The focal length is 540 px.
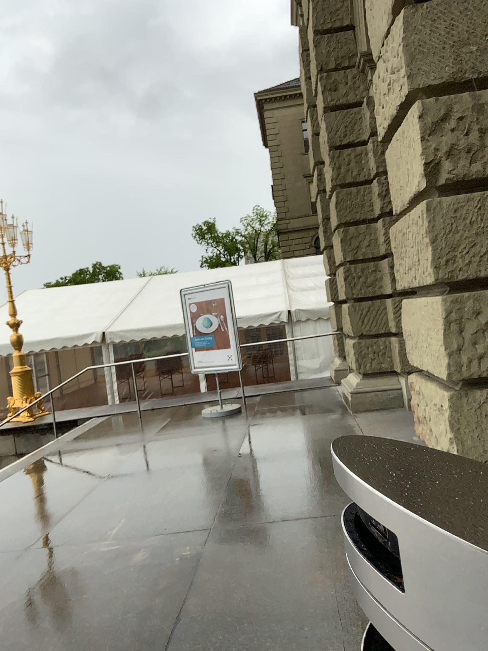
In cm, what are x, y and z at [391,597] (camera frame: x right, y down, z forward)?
(16, 30, 60)

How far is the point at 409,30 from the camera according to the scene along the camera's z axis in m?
2.84

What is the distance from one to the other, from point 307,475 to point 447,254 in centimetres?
252

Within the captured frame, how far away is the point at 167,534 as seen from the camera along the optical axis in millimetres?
3850

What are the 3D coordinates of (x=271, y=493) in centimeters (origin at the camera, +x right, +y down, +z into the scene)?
(22, 136, 435)

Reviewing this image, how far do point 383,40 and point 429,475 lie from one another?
3.24 metres

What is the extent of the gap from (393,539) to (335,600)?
7.40ft

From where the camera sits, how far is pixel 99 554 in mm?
3658

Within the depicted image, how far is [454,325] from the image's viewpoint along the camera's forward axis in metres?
2.74

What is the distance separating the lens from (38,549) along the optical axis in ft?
13.0

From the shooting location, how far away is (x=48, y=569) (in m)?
3.55

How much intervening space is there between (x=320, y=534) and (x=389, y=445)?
2.89 m

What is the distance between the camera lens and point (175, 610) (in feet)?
9.27

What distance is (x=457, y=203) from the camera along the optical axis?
2.77m

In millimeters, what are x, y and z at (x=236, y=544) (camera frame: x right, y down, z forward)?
(-56, 1426, 3516)

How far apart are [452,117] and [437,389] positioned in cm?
140

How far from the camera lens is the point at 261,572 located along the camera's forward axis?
309 centimetres
